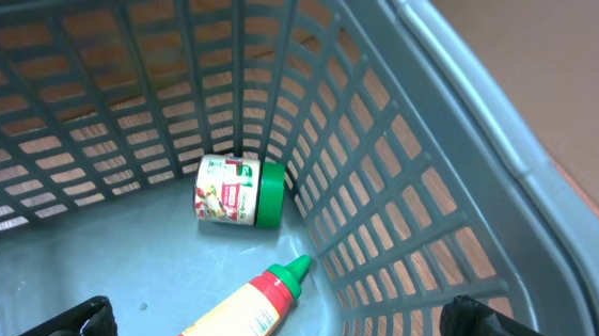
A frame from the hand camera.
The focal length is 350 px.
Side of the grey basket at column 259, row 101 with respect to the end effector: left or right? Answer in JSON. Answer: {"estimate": "left"}
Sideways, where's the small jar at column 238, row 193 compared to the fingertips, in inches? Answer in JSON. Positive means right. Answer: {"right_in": -1.6}
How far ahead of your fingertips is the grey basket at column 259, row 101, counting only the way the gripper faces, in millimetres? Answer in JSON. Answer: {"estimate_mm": 248}
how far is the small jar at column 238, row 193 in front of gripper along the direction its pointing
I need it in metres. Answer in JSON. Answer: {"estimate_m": 0.220}
